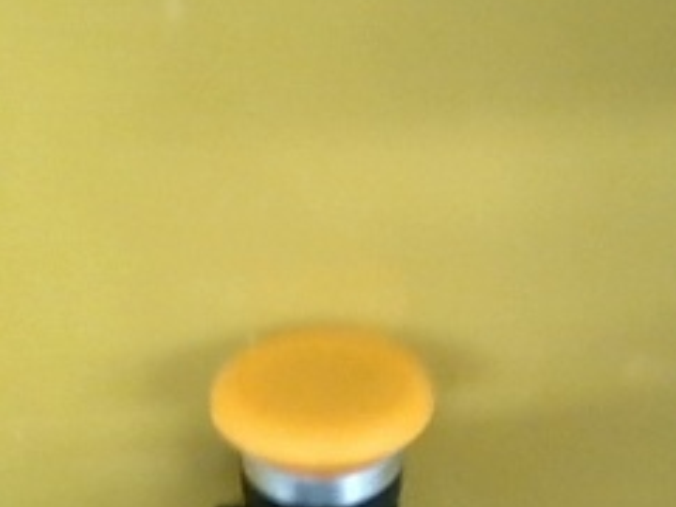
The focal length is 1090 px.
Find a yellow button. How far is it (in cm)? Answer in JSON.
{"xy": [316, 401], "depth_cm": 18.6}
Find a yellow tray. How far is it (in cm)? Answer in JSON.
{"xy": [604, 29], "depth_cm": 18.6}
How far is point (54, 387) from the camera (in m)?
0.207
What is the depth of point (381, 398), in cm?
18.6
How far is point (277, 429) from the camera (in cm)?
18.0
